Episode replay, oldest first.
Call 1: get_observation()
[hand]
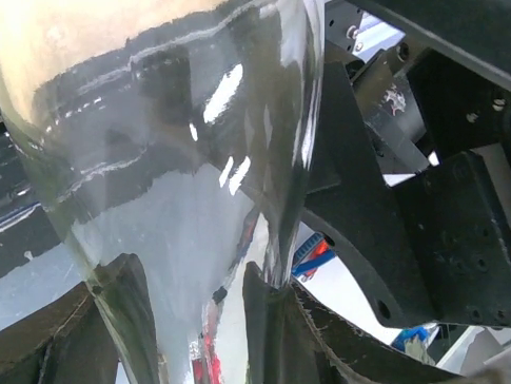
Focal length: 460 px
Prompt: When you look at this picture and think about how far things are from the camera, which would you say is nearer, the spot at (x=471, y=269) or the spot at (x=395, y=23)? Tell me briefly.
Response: It looks like the spot at (x=395, y=23) is nearer.

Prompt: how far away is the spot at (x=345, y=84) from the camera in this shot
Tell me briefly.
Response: Roughly 170 mm.

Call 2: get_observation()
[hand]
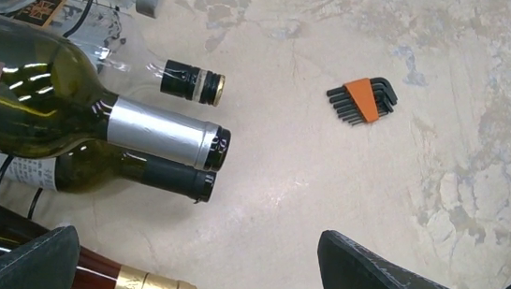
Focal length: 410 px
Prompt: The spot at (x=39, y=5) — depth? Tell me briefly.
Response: The depth is 308 mm.

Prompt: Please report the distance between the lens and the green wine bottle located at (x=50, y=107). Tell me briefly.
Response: Its depth is about 201 mm.

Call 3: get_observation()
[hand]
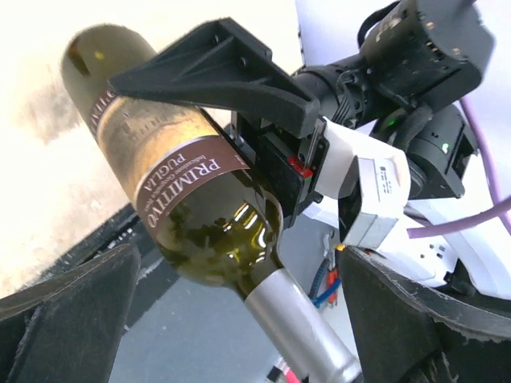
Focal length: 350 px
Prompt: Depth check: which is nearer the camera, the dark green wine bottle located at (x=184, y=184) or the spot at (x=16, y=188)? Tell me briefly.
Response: The dark green wine bottle located at (x=184, y=184).

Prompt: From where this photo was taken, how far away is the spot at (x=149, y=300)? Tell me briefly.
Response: 452 mm.

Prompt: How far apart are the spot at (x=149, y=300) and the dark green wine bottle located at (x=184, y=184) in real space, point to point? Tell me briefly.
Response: Estimated: 328 mm.

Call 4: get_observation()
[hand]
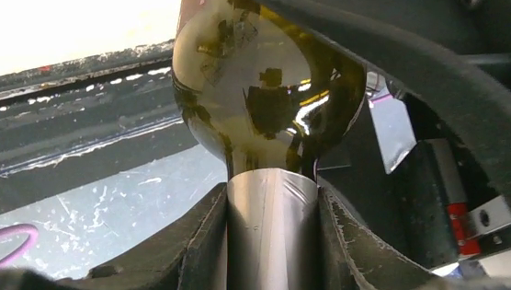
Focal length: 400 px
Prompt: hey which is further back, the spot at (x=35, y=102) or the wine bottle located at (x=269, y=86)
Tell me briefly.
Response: My answer is the spot at (x=35, y=102).

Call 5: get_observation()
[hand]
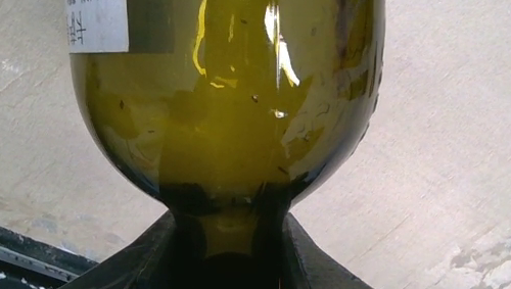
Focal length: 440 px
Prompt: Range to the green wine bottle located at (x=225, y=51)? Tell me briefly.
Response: 89 mm from the camera.

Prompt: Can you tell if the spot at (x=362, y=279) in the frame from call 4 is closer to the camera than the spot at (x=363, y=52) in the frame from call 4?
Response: yes

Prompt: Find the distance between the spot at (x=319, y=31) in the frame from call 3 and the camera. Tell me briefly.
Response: 635 mm, roughly.

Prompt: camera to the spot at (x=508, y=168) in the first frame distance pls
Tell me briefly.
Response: I'd estimate 131 mm.

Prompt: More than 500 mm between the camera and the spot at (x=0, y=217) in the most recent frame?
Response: no

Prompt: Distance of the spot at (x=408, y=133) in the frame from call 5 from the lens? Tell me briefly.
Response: I'd estimate 259 mm.

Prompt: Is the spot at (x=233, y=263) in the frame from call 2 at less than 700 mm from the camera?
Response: yes

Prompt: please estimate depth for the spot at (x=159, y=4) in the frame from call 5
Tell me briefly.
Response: Close to 88 mm.

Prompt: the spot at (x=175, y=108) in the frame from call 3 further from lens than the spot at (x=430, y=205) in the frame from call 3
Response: no

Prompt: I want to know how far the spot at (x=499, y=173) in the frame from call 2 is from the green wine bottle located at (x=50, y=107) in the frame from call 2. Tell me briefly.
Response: approx 490 mm

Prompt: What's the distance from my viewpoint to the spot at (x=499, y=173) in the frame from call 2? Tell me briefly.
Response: Maybe 494 mm.

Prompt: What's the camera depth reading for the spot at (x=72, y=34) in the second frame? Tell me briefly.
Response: The camera is 298 mm from the spot at (x=72, y=34) in the second frame.

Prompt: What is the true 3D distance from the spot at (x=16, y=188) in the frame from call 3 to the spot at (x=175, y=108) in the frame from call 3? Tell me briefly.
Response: roughly 205 mm

